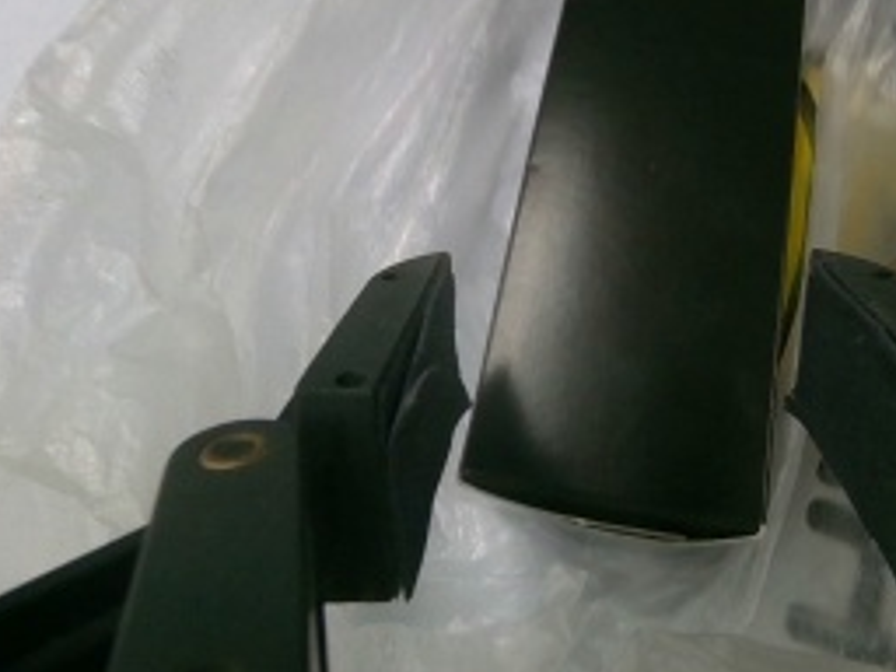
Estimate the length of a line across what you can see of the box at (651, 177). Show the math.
Real size ≈ 4.6 cm
Endpoints: (528, 159), (788, 197)
Apparent size = √((788 - 528)² + (197 - 159)²) = 263 px
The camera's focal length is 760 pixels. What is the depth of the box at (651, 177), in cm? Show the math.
Depth = focal length · real size / apparent size = 760 · 4.6 / 263 = 13.3 cm
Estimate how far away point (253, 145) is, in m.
0.200
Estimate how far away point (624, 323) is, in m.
0.125
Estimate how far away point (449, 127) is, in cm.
19.7
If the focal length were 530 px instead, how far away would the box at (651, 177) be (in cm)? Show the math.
Depth = focal length · real size / apparent size = 530 · 4.6 / 263 = 9.3 cm
